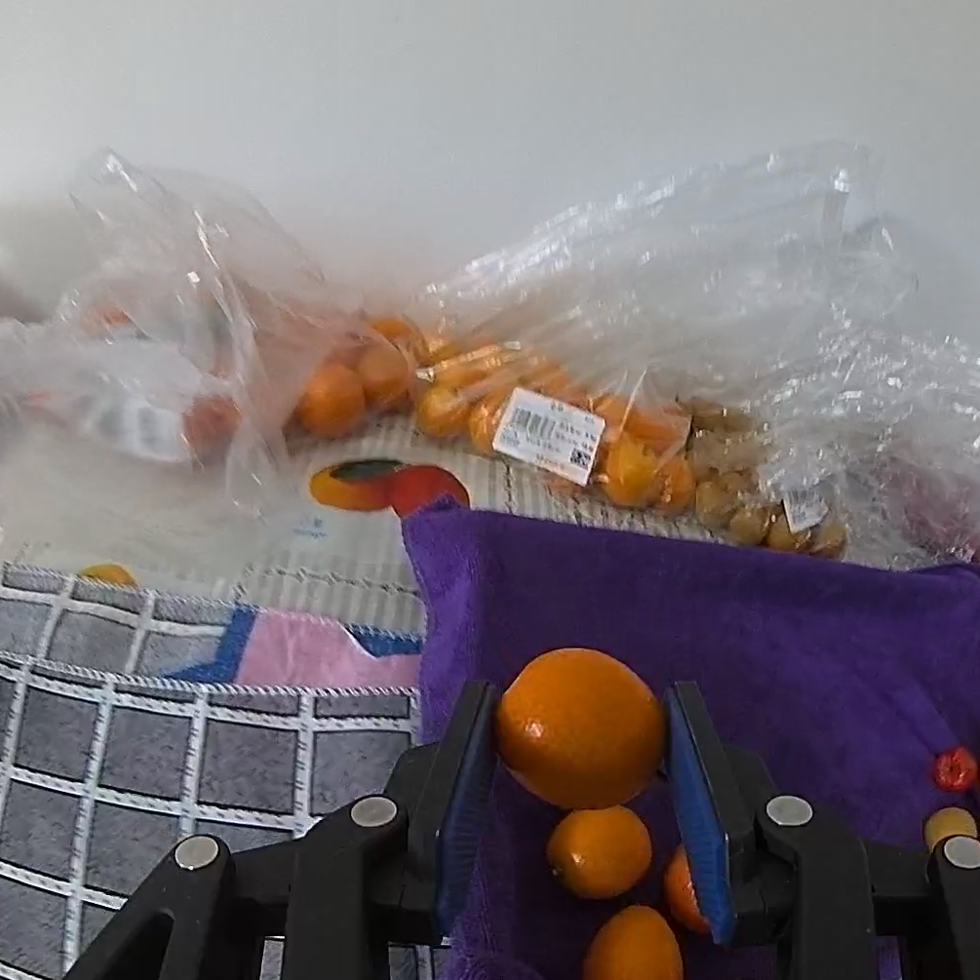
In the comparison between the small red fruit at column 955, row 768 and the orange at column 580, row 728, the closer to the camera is the orange.
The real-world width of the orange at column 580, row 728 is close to 3.2cm.
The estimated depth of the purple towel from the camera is 29.1cm.
